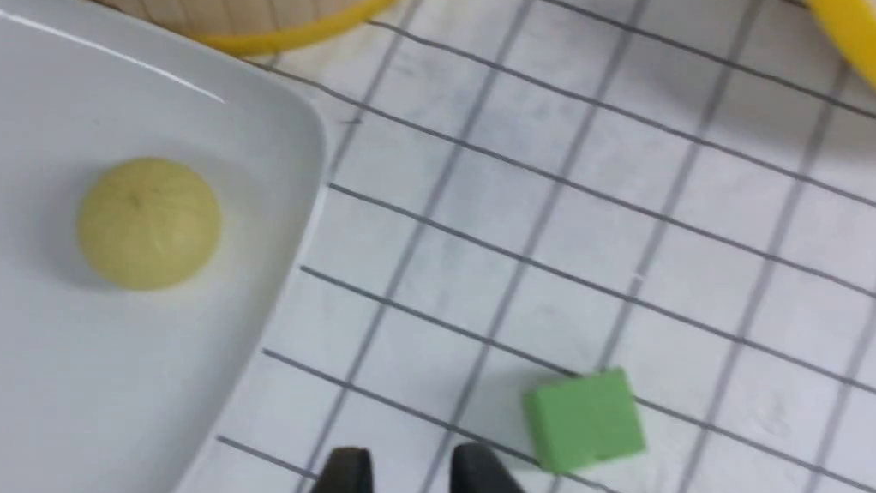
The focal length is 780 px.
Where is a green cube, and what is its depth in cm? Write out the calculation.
Position in the image: (581, 410)
Endpoints: (572, 379), (594, 463)
Size in the image = √((594 - 572)² + (463 - 379)²) = 87 px
True size ≈ 3.2 cm
Depth = focal length · true size / size in the image = 780 · 3.2 / 87 = 28.7 cm
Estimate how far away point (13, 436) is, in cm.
31.9
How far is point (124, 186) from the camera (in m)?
0.304
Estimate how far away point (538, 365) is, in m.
0.329
